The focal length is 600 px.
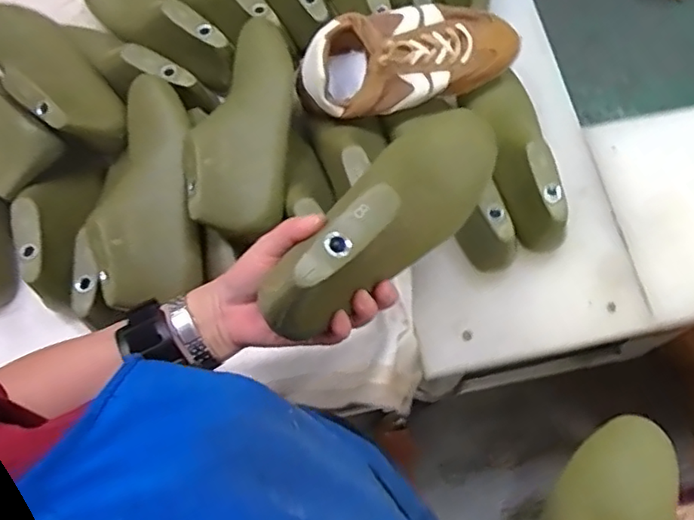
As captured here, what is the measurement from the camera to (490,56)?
0.62 metres

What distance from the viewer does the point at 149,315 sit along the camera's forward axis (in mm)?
436

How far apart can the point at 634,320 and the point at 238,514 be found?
0.50 metres

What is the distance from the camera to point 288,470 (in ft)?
0.93

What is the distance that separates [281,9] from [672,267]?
53.3 cm

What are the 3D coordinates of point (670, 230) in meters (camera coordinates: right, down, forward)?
(0.361, -0.033, 0.643)

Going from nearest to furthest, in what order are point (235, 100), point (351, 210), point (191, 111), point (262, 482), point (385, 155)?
point (262, 482) < point (351, 210) < point (385, 155) < point (235, 100) < point (191, 111)

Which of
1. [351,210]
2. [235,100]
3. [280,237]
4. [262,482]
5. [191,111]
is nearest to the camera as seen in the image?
[262,482]

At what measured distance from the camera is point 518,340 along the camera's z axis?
1.992 feet

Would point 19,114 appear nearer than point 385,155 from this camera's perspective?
No

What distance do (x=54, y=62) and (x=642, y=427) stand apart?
0.69 metres

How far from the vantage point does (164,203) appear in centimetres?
57.3

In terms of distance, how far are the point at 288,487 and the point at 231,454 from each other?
31 millimetres

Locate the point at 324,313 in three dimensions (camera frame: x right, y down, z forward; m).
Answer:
(-0.014, 0.035, 0.386)

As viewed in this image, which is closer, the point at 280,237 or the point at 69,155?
the point at 280,237

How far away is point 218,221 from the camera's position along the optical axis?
0.57m

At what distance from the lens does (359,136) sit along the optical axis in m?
0.65

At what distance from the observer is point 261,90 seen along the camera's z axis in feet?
1.94

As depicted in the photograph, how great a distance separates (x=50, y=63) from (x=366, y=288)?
495mm

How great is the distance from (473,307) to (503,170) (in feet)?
0.47

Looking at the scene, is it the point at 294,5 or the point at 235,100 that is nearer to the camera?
the point at 235,100

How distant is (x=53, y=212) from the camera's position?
23.90 inches

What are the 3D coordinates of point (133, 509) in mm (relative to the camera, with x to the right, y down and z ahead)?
(-78, 92, 224)
